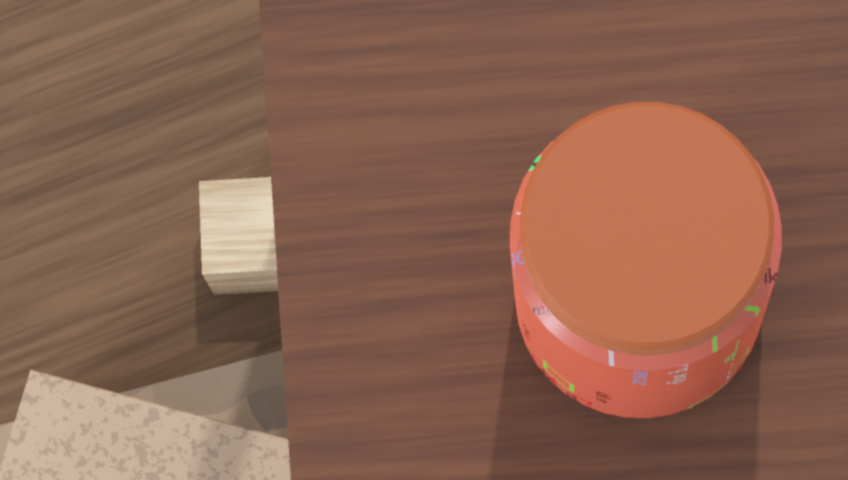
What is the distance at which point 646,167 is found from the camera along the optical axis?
3.237ft

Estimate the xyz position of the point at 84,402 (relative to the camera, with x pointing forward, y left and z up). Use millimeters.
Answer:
(1475, 164, -79)

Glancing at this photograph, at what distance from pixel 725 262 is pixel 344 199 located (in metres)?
0.189

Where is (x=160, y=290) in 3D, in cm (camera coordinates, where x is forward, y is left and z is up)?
(155.7, 13.5, -2.6)

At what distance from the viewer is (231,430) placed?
1469 millimetres

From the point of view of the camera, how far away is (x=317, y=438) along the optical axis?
1.099m

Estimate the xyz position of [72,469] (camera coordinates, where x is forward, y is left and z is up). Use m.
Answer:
(1.468, 0.169, -0.111)

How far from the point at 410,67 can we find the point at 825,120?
0.504 feet

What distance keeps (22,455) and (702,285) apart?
576mm

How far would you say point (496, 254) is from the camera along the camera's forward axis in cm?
111.0

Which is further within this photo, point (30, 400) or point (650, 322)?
point (30, 400)

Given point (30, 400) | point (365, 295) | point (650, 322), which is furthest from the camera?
point (30, 400)

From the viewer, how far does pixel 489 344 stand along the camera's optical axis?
1103mm

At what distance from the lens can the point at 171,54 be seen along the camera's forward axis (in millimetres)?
1584

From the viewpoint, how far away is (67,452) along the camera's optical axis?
4.824 feet

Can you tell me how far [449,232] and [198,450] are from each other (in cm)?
38.8

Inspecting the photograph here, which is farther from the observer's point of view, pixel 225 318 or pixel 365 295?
pixel 225 318

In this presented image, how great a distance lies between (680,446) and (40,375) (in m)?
0.477

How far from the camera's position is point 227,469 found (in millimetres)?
1465

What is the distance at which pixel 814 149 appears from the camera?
1.113 m

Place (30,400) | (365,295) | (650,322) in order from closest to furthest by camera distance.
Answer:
(650,322) < (365,295) < (30,400)

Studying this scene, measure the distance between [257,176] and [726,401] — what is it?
51.9 centimetres
